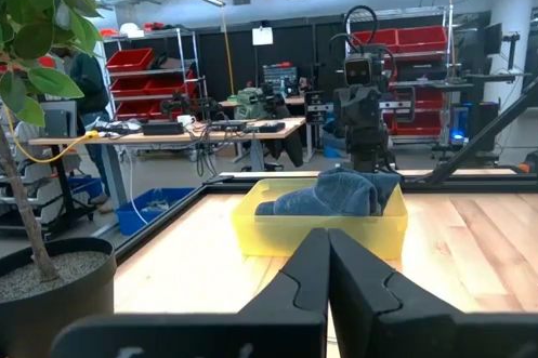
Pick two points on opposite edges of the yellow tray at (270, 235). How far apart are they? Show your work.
Actual size ≈ 24.9 cm
Opposite edges: (232, 215), (407, 220)
Size in pixels = √((407 - 232)² + (220 - 215)²) = 175 px
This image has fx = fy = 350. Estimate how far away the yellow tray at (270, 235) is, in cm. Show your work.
Depth = focal length × actual size / size in pixels = 350 × 24.9 / 175 = 49.8 cm
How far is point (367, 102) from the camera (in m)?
0.556
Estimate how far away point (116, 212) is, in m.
3.013
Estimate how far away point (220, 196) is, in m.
0.817
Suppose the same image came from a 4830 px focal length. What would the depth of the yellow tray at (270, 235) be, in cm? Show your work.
Depth = focal length × actual size / size in pixels = 4830 × 24.9 / 175 = 687.2 cm
